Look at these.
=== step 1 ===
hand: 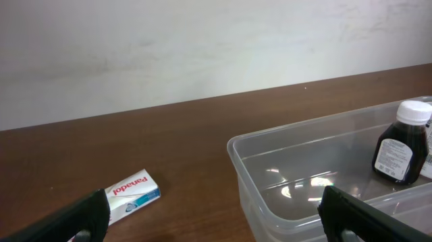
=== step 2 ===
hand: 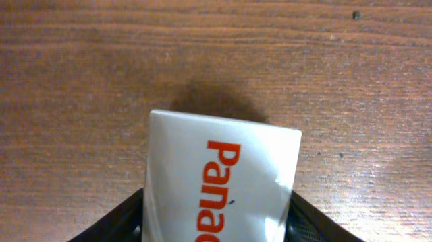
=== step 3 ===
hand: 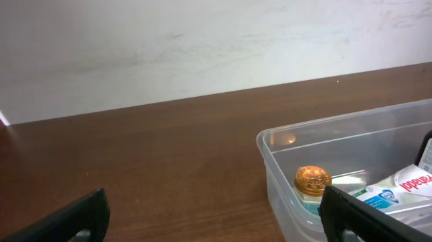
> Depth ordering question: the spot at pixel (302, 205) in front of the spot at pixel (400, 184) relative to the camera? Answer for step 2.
Yes.
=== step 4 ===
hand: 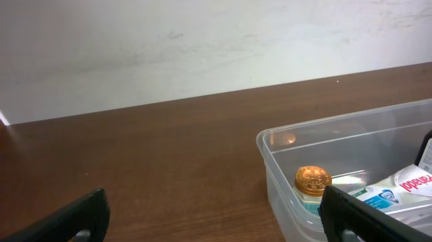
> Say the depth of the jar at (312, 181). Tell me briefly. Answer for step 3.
Roughly 0.239 meters.
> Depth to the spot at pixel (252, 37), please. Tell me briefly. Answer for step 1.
It's 0.579 meters away.
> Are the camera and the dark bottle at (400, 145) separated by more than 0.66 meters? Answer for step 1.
No.
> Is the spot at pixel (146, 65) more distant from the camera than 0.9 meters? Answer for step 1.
No.
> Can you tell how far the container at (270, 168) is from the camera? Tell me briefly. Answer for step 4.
Roughly 0.209 meters.
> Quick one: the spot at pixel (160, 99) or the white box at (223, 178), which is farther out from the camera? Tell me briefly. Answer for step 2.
The spot at pixel (160, 99).
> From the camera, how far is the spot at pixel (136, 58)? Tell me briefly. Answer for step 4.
About 0.558 meters from the camera.
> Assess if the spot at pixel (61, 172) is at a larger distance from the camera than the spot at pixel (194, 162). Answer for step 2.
Yes.
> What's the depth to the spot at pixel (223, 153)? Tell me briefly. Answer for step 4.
Roughly 0.388 meters.
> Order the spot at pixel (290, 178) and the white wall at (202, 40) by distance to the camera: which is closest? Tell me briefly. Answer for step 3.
The spot at pixel (290, 178), by the look of it.
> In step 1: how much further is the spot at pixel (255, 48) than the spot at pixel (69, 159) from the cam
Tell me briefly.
0.166 meters farther.
